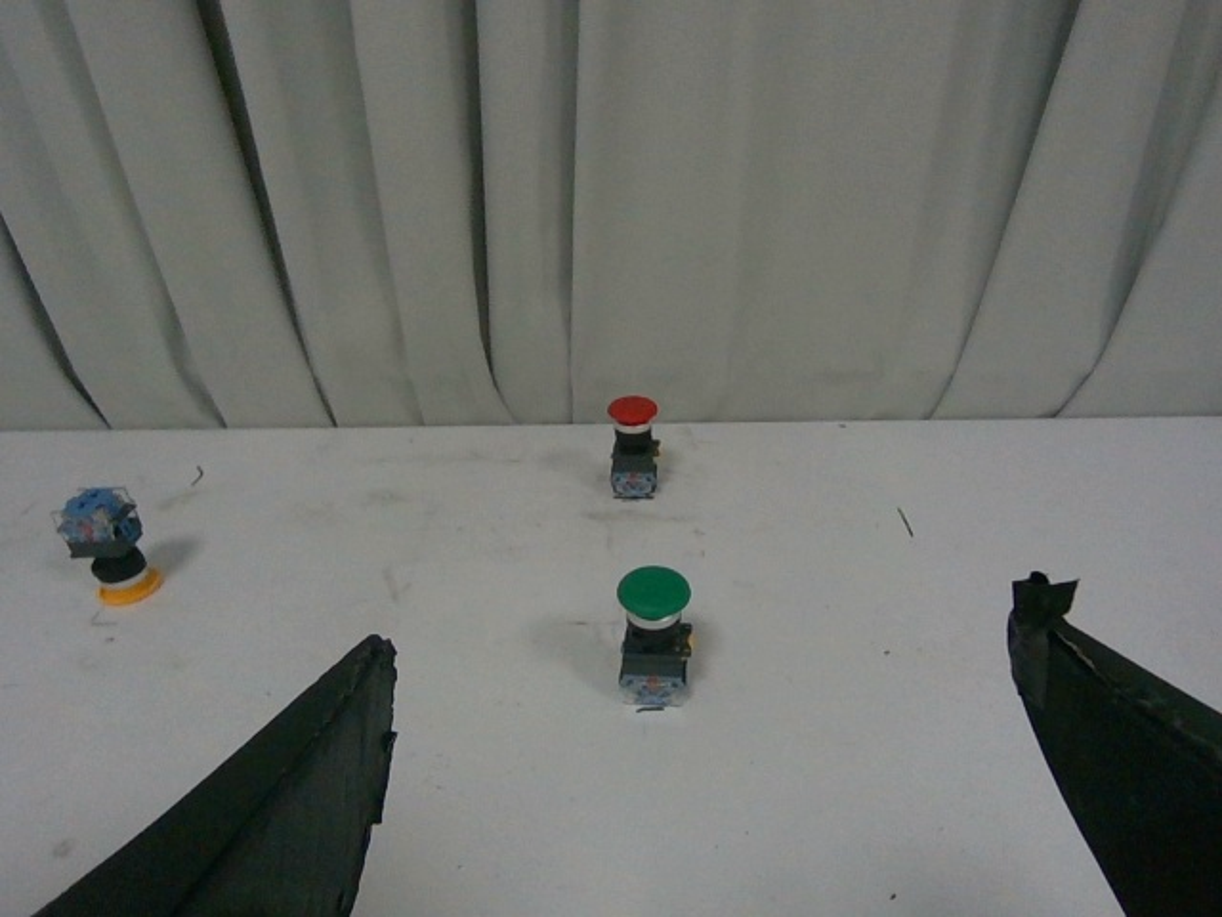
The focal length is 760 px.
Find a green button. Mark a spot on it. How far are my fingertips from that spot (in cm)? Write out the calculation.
Where the fingertips would meet: at (671, 638), depth ~ 10.0 cm
Green button: at (655, 593), depth ~ 39.2 cm
Forward = object depth - fingertip depth = 39.2 - 10.0 = 29.2 cm
Right of the fingertips ~ 1.5 cm
Down from the fingertips ~ 4.2 cm
Total distance = sqrt(forward**2 + right**2 + down**2) = sqrt(29.2**2 + 1.5**2 + 4.2**2) = 29.5 cm
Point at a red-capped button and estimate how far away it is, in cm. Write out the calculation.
Position in the image: (634, 409)
Edge pixels: (608, 410), (657, 410)
Apparent size = 657 - 608 = 49 px
Real size ~ 3.8 cm
Depth = focal length * real size / apparent size = 760 * 3.8 / 49 = 58.9 cm
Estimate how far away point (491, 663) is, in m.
0.458
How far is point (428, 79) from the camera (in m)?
0.540
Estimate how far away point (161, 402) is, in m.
0.707
